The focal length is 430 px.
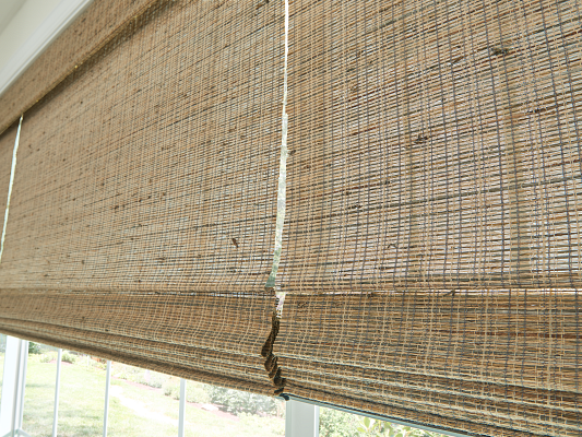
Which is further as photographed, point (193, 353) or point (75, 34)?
point (75, 34)

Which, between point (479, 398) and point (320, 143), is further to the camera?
point (320, 143)

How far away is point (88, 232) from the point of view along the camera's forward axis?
1403mm

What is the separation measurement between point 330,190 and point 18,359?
243cm

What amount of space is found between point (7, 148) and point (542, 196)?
99.8 inches

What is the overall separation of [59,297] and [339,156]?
1.26m

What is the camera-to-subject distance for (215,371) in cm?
86

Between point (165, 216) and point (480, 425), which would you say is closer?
point (480, 425)

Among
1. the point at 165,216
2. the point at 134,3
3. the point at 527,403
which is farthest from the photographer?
the point at 134,3

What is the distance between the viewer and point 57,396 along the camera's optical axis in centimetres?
201

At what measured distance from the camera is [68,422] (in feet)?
6.28

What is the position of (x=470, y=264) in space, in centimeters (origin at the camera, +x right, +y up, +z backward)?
(22, -6, -53)

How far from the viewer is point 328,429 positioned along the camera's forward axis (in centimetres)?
88

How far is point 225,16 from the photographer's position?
1.04m

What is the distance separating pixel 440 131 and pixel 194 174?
2.02 ft

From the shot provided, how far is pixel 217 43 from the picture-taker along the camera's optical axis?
1.05 m

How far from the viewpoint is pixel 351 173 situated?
698 mm

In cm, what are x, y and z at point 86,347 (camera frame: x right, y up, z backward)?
(-62, -40, -133)

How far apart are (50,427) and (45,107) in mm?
1477

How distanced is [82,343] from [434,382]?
1.21 meters

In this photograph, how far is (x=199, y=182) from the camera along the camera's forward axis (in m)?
1.01

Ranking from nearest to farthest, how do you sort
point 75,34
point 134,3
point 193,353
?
point 193,353
point 134,3
point 75,34

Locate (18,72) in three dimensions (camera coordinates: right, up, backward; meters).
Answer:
(-1.37, 0.73, -2.20)
